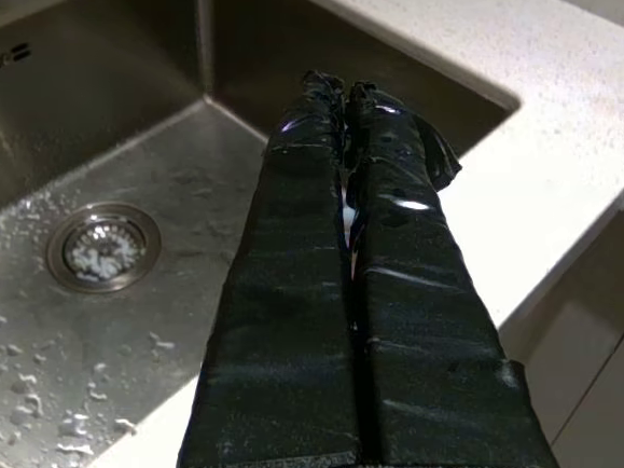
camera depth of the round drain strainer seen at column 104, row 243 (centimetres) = 72.0
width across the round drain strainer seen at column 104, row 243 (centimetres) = 11.2
